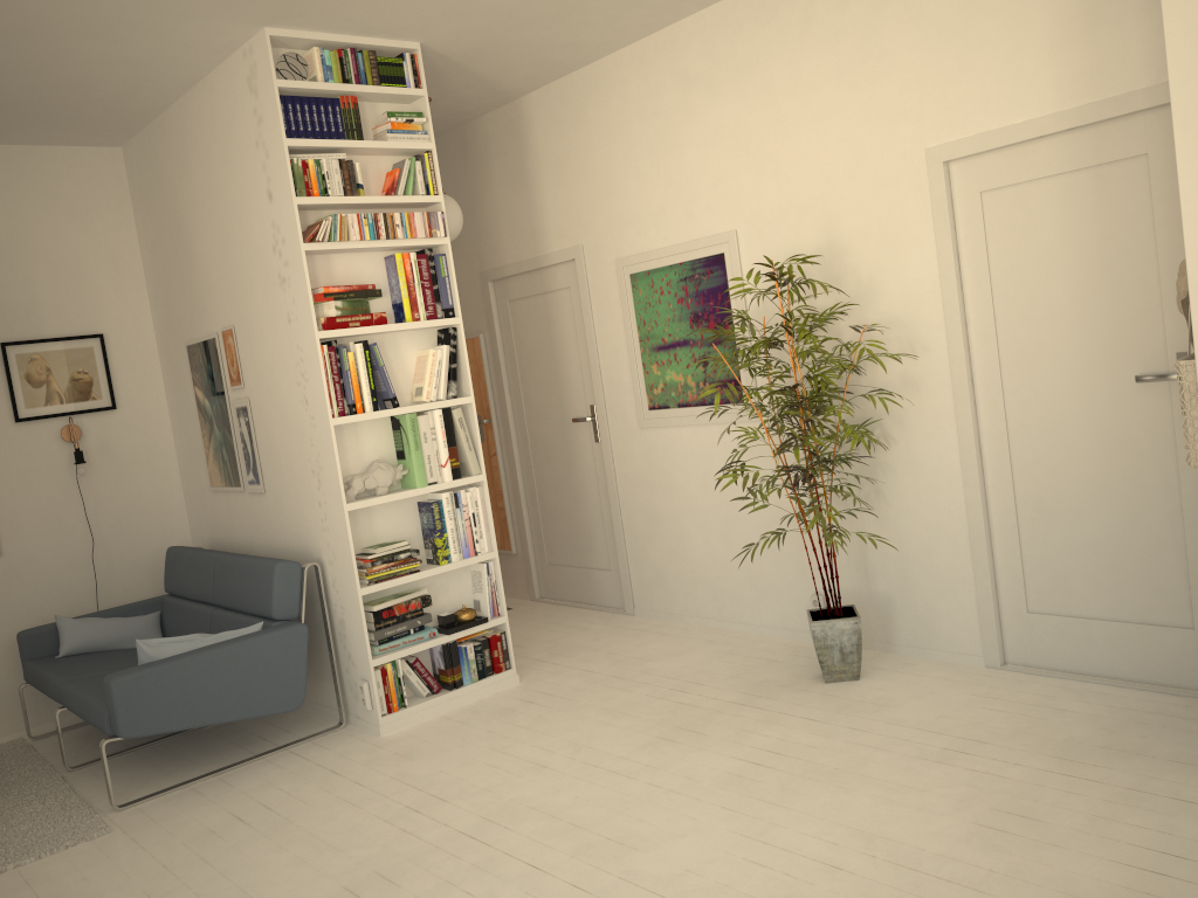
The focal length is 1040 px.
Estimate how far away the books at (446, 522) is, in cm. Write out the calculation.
Edge pixels: (441, 493), (458, 561)
Actual size ≈ 31.3 cm
Apparent size = √((458 − 441)² + (561 − 493)²) = 70 px
Distance = focal length × actual size / apparent size = 1040 × 31.3 / 70 = 465.0 cm
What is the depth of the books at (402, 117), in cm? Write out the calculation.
Edge pixels: (377, 119), (423, 114)
Actual size ≈ 20.5 cm
Apparent size = √((423 − 377)² + (119 − 114)²) = 46 px
Distance = focal length × actual size / apparent size = 1040 × 20.5 / 46 = 463.5 cm
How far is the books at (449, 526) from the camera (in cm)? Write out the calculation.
Edge pixels: (443, 493), (459, 560)
Actual size ≈ 31.5 cm
Apparent size = √((459 − 443)² + (560 − 493)²) = 69 px
Distance = focal length × actual size / apparent size = 1040 × 31.5 / 69 = 474.8 cm
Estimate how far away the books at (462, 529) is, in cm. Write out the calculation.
Edge pixels: (456, 491), (469, 557)
Actual size ≈ 30.3 cm
Apparent size = √((469 − 456)² + (557 − 491)²) = 67 px
Distance = focal length × actual size / apparent size = 1040 × 30.3 / 67 = 470.3 cm
